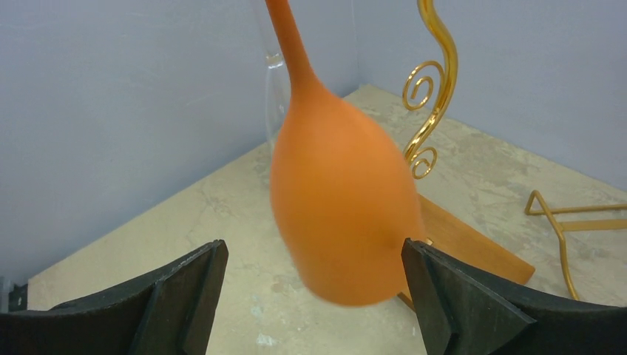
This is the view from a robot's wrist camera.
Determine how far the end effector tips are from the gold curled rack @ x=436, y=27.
16.9 centimetres
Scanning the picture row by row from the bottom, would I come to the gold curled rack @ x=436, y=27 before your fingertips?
no
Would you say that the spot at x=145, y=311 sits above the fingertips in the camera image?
no
